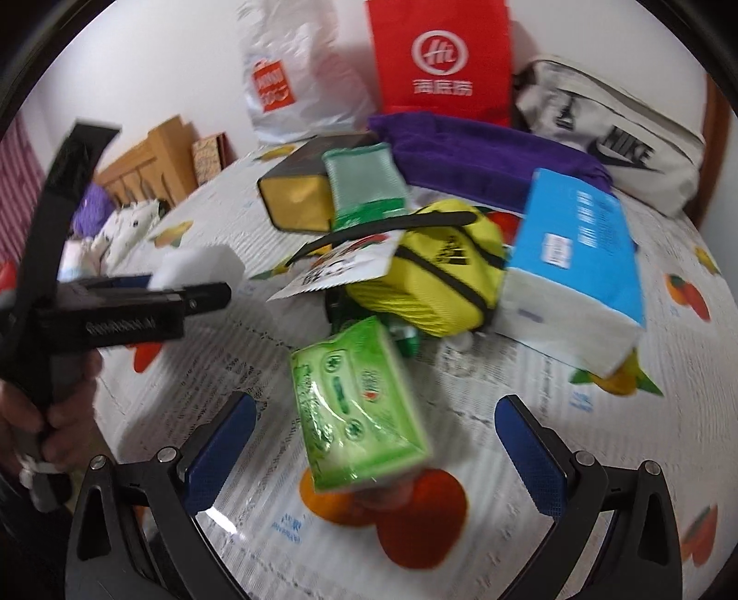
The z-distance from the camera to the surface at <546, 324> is 13.8 centimeters.
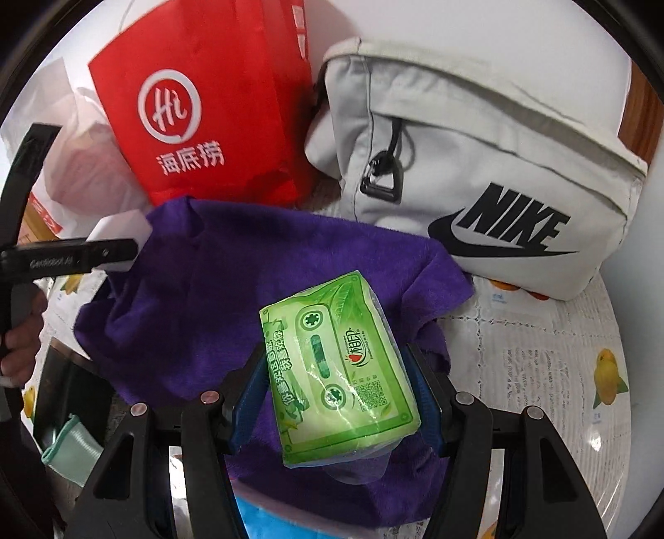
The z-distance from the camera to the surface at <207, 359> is 17.9 centimeters.
